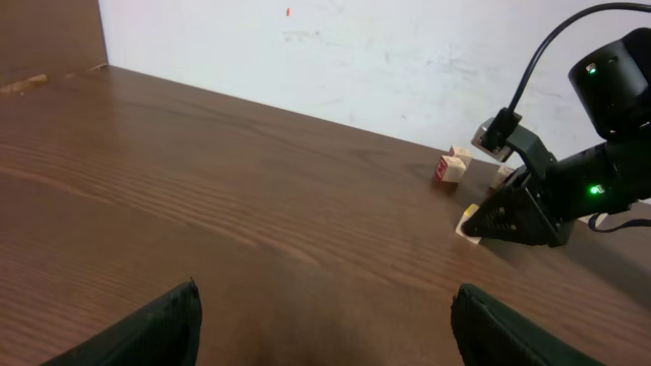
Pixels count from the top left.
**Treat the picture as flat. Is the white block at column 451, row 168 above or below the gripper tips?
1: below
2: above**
2

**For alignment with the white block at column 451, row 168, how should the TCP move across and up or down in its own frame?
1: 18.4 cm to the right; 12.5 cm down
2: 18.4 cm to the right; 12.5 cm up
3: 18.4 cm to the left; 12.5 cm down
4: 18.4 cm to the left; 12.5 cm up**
1

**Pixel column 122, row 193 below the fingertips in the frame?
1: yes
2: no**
2

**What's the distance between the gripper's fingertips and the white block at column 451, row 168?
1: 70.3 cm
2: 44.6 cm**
2

